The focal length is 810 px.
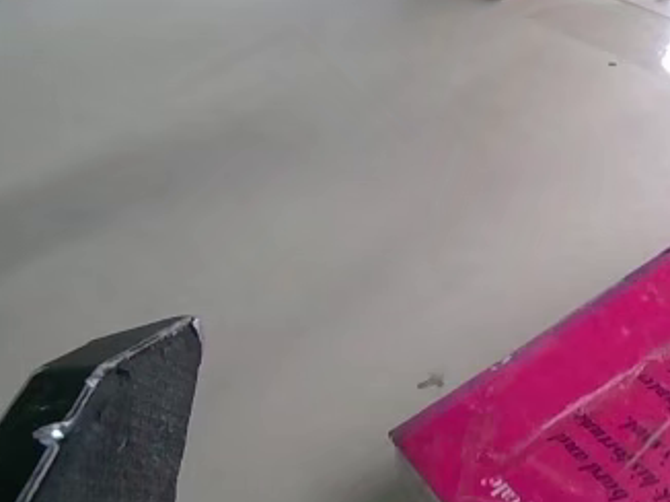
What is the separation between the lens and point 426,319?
276 mm

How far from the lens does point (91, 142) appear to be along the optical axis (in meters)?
0.42

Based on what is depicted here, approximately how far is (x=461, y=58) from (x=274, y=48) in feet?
0.37

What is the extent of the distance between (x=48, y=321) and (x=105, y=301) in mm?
23

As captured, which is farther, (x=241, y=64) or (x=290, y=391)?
(x=241, y=64)

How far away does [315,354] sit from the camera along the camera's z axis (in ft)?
0.92

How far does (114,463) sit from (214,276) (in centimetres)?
24.9

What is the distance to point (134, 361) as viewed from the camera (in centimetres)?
8.5

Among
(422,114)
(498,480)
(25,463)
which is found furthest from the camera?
(422,114)

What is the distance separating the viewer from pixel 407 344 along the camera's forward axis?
26.9 cm

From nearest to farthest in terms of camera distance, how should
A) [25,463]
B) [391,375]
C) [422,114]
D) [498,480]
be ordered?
[25,463], [498,480], [391,375], [422,114]

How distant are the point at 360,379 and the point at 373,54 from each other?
0.22m

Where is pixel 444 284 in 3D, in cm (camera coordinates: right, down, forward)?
(3.9, 1.2, 28.5)

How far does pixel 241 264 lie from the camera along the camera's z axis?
328mm

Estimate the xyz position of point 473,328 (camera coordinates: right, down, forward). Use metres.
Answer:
(0.046, 0.026, 0.265)

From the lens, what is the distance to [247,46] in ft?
1.53

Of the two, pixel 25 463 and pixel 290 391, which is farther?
pixel 290 391

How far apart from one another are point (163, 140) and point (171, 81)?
2.36 inches

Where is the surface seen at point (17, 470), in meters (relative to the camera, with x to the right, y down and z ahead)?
(-0.025, 0.018, 0.067)

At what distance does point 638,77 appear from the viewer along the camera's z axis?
0.35 meters

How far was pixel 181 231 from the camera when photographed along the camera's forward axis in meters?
0.35

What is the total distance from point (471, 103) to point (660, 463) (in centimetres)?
22.3
